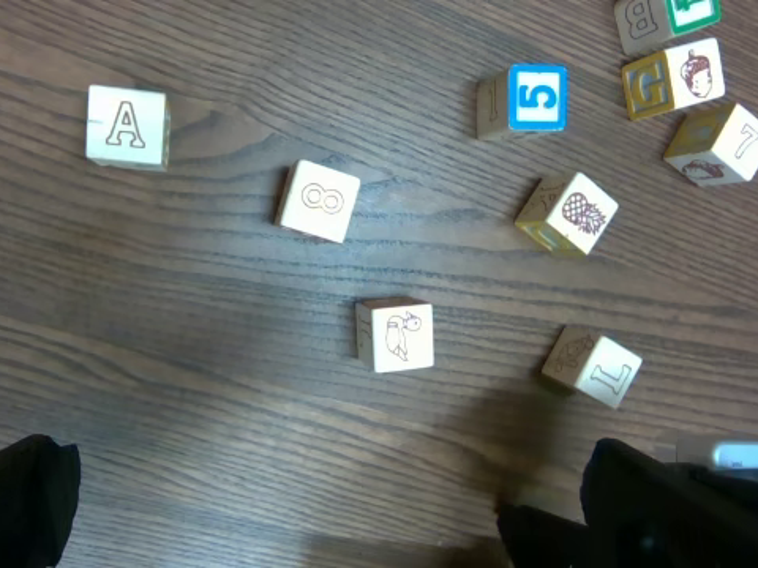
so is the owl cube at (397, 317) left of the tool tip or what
No
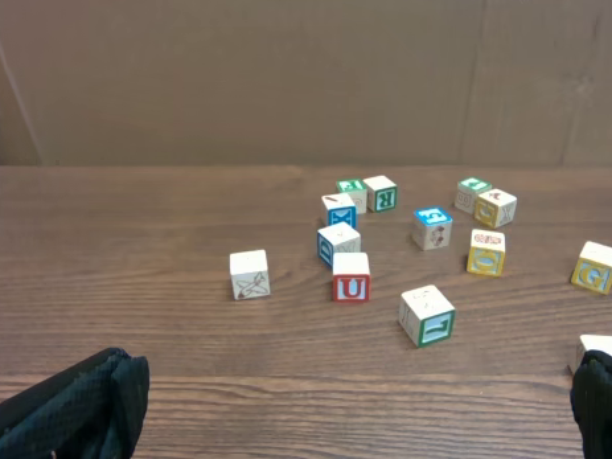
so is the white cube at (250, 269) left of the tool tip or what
Yes
